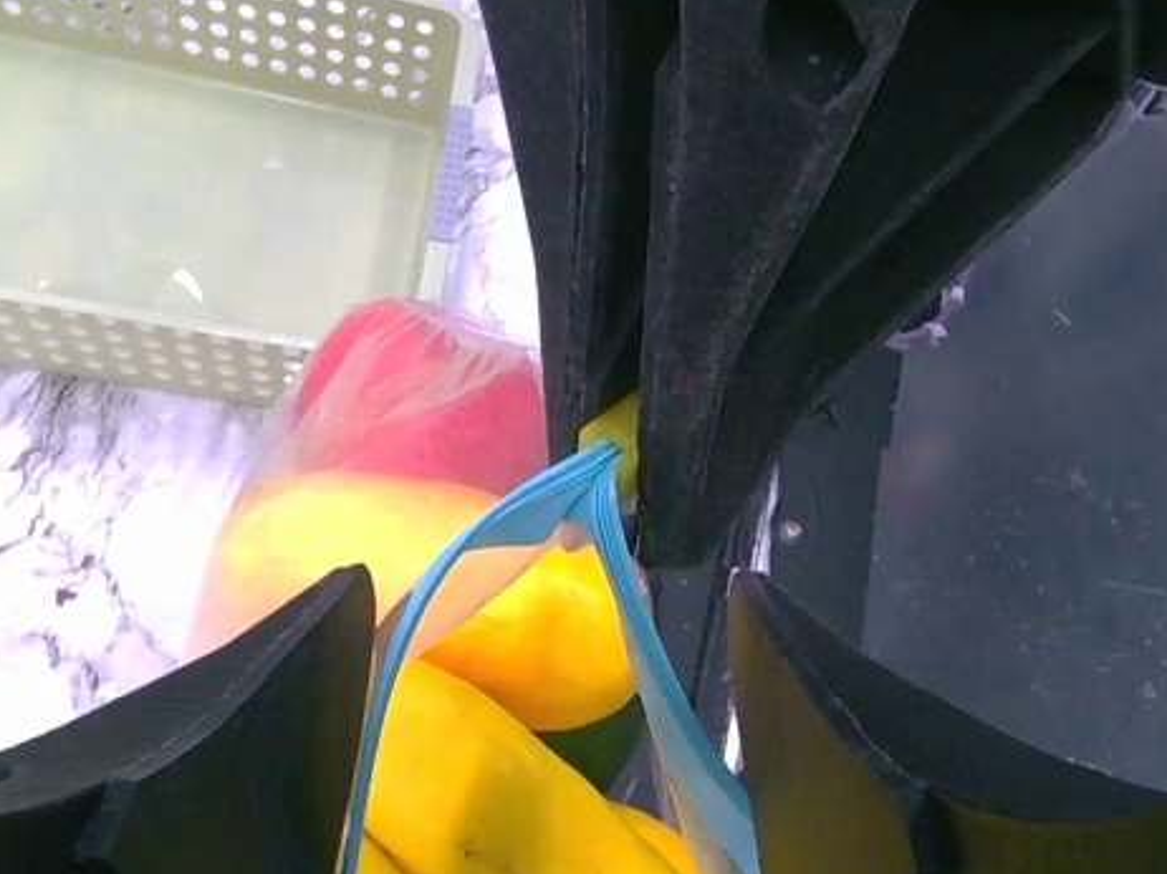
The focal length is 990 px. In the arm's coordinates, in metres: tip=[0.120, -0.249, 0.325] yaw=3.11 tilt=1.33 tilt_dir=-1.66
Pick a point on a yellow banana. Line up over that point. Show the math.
Yellow banana: at (493, 827)
Going straight down, the gripper lands at: (549, 592)
Error right in the image ≈ 0.002 m
Error up in the image ≈ -0.027 m
Image right, in the arm's axes = (cos(yaw), sin(yaw)) = (cos(3.11), sin(3.11)) = (-1.000, 0.032)
Image up, in the arm's axes = (-sin(yaw), cos(yaw)) = (-0.032, -1.000)
Move = error right * image right + error up * image up = 0.002 * (-1.000, 0.032) + (-0.027) * (-0.032, -1.000) = (-0.001, 0.027) m
New position = tip + move = (0.120, -0.249) + (-0.001, 0.027) = (0.119, -0.222) m
Length of the move = sqrt((-0.001)^2 + 0.027^2) = 0.027 m
Already lined up (within 0.02 m)? 0.027 >= 0.02, so no
